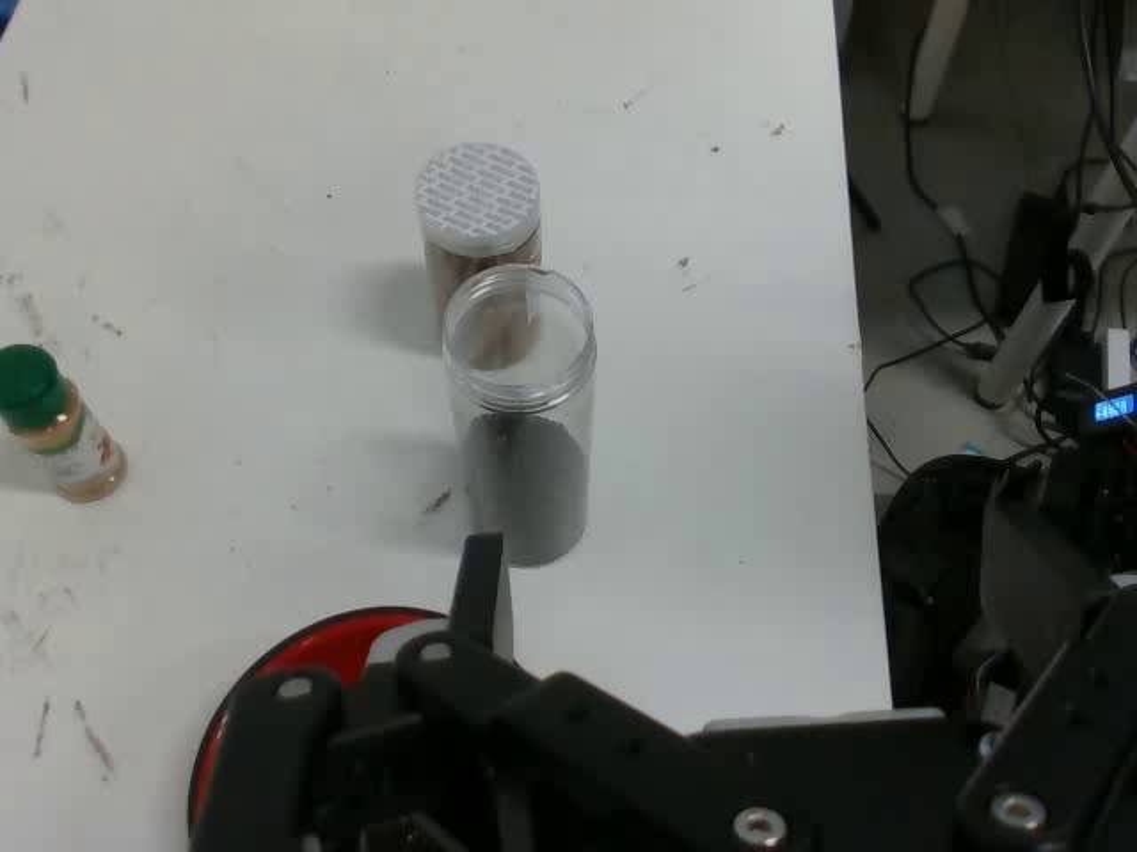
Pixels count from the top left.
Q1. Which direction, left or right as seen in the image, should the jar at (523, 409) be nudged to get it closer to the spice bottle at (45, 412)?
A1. Left.

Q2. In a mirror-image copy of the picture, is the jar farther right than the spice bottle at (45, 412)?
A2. No.

